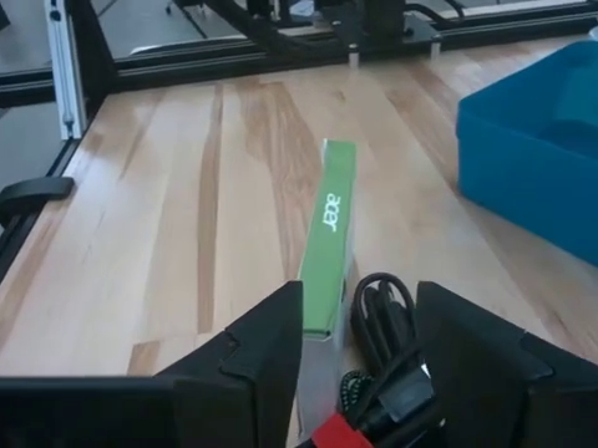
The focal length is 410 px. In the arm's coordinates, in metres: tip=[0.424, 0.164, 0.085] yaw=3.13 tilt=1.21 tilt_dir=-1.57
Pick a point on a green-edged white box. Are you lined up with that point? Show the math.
Green-edged white box: at (328, 237)
Spot straight below the gripper: (359, 403)
Gap right in the picture ≈ -0.008 m
Gap up in the picture ≈ 0.041 m
Picture right, in the arm's axes = (cos(yaw), sin(yaw)) = (cos(3.13), sin(3.13)) = (-1.000, 0.012)
Picture up, in the arm's axes = (-sin(yaw), cos(yaw)) = (-0.012, -1.000)
Move = gap right · picture right + gap up · picture up = -0.008 · (-1.000, 0.012) + 0.041 · (-0.012, -1.000) = (0.008, -0.041) m
Target = tip + move = (0.424, 0.164) + (0.008, -0.041) = (0.432, 0.123) m
Distance to move = √(0.008² + (-0.041)²) = 0.042 m
Lined up (within 0.02 m)? 0.042 ≥ 0.02, so no
